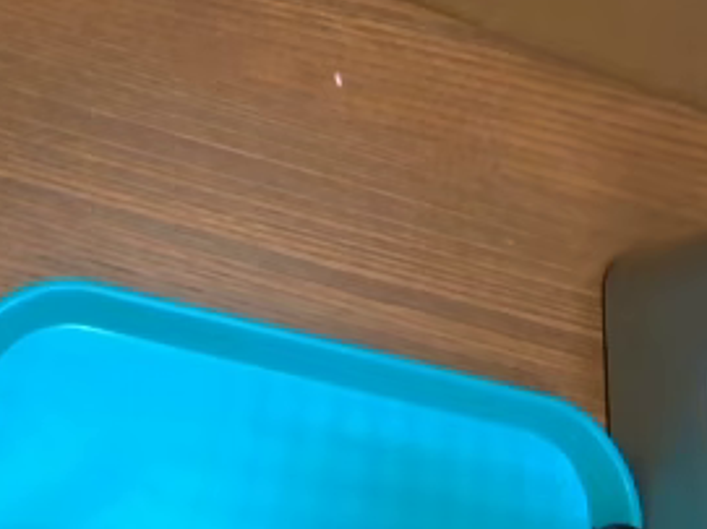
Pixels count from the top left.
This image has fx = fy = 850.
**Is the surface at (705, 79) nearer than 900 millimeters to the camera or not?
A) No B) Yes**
B

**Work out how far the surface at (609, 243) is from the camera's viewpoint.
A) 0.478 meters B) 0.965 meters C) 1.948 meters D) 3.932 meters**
A

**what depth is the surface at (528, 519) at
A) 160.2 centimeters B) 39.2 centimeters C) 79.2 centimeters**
B

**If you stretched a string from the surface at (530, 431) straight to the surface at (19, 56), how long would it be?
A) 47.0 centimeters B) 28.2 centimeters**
B

